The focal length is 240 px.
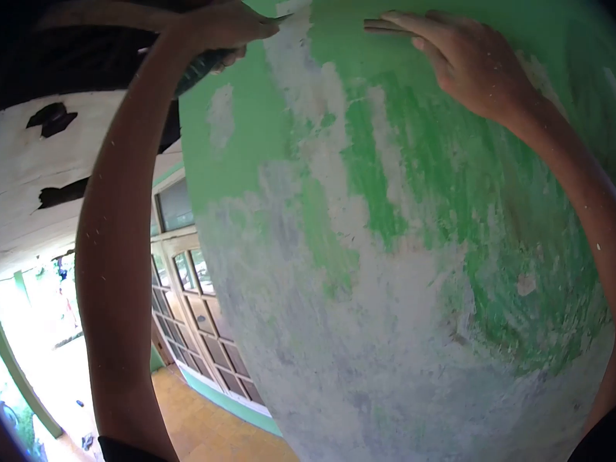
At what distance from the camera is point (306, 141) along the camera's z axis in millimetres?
250

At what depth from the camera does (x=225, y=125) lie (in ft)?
0.99

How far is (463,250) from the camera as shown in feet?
0.64

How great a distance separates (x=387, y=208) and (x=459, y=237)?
0.261 ft

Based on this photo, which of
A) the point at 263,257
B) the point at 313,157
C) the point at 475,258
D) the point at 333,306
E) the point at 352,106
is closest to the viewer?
the point at 475,258

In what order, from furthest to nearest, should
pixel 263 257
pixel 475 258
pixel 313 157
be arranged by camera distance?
pixel 263 257
pixel 313 157
pixel 475 258

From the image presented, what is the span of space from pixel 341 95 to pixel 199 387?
285.2cm

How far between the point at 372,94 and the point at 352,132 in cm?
4.7

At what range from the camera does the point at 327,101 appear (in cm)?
22.7

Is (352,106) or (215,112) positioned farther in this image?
(215,112)

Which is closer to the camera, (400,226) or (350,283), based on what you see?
(400,226)

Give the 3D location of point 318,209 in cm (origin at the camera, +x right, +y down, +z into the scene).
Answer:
(1.2, -2.4, 26.3)

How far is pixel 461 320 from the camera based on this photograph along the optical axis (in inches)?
8.14

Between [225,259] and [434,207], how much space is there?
30.6 centimetres

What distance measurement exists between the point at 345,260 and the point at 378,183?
9.3 centimetres

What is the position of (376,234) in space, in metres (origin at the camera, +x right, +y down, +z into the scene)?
(0.070, 0.003, 0.236)

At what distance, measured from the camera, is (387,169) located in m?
0.22

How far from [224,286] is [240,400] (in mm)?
1880

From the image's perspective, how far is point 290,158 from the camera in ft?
0.87

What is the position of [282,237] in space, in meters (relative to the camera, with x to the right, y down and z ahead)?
(-0.032, 0.008, 0.295)

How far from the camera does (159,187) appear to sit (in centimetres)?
138.1

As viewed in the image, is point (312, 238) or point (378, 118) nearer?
point (378, 118)

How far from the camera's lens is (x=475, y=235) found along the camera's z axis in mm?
186
